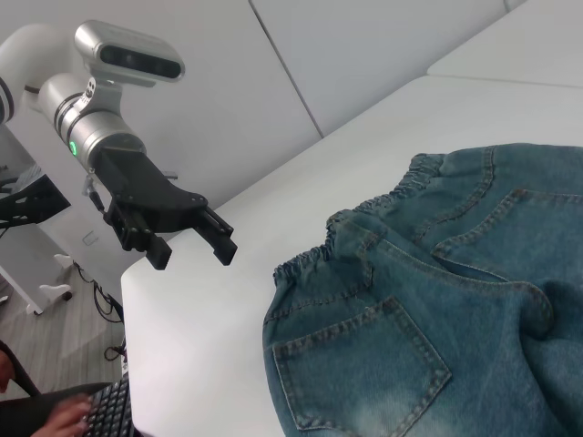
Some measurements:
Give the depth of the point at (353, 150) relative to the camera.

approx. 818 mm

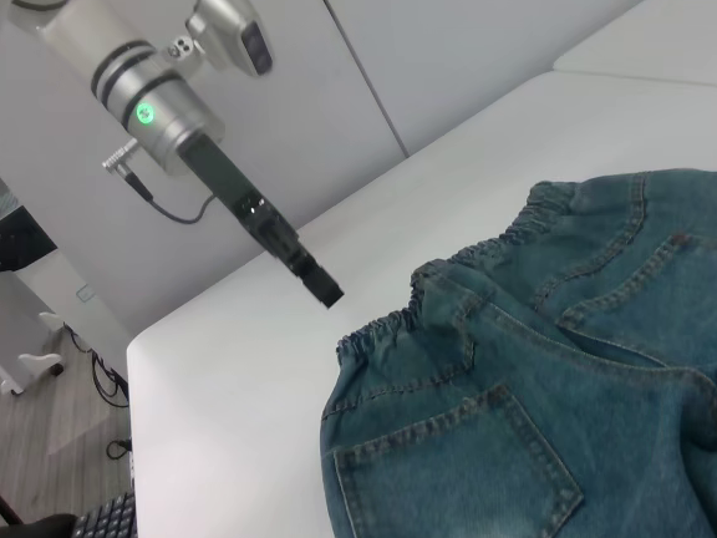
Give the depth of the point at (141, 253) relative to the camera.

approx. 860 mm

